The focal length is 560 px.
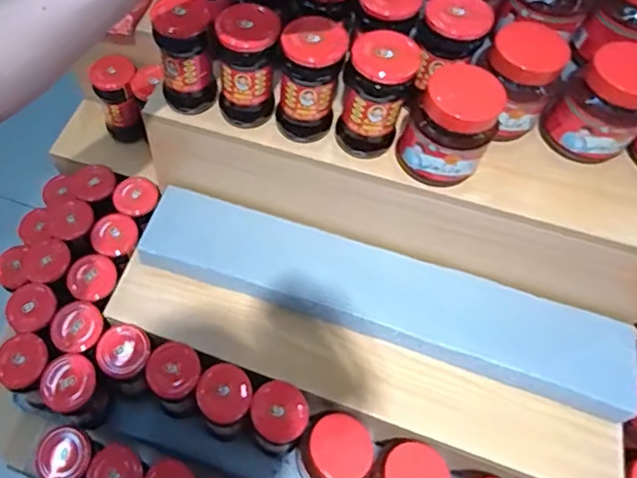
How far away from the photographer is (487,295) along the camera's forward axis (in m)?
0.758

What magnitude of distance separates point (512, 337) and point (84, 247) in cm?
56.1

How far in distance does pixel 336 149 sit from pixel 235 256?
0.673 ft

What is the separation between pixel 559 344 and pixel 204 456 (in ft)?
1.527

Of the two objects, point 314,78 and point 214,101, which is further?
point 214,101

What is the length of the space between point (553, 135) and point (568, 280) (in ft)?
0.619

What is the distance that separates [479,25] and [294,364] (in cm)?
44.8

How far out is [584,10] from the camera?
2.047 feet

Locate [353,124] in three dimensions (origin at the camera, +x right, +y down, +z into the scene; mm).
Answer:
(34, -123, 591)

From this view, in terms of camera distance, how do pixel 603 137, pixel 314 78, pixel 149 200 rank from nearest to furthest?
pixel 314 78 < pixel 603 137 < pixel 149 200

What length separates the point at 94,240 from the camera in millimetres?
748

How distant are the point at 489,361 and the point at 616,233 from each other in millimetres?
199

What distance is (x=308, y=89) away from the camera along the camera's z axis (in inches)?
22.15

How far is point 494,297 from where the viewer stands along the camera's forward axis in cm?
75.7

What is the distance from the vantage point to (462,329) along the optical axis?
28.76 inches

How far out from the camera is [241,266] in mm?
735

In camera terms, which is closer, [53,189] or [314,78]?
[314,78]

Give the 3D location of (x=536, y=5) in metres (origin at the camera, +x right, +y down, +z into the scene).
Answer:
(0.229, -0.254, 0.616)

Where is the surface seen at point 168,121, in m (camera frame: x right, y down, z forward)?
(-0.187, -0.145, 0.655)

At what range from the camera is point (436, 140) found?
572 millimetres

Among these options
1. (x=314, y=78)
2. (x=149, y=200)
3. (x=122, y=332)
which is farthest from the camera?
(x=149, y=200)

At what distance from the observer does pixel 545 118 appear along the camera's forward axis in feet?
2.175

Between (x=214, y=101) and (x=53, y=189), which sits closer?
(x=214, y=101)
